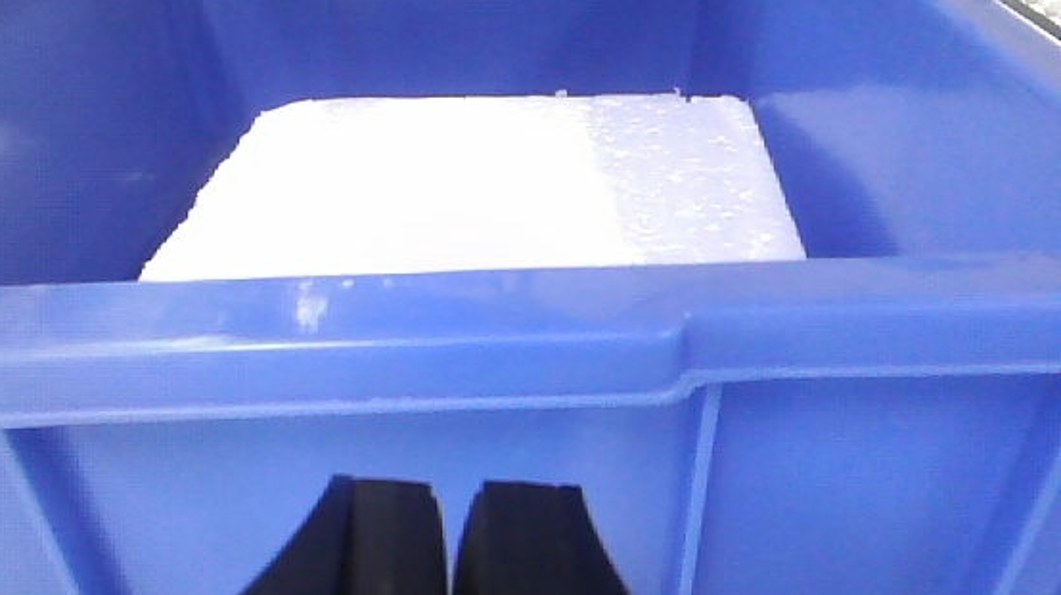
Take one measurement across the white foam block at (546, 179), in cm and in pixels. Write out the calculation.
Real size: about 25.4 cm
Edges: (199, 191), (775, 172)
Apparent size = sqrt((775 - 199)^2 + (191 - 172)^2) = 576 px
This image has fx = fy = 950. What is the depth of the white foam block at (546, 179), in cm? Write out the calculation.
Depth = focal length * real size / apparent size = 950 * 25.4 / 576 = 41.9 cm
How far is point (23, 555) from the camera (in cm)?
21.8
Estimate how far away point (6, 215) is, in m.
0.350
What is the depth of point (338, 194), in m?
0.408
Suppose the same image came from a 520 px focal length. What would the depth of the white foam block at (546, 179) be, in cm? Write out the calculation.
Depth = focal length * real size / apparent size = 520 * 25.4 / 576 = 22.9 cm
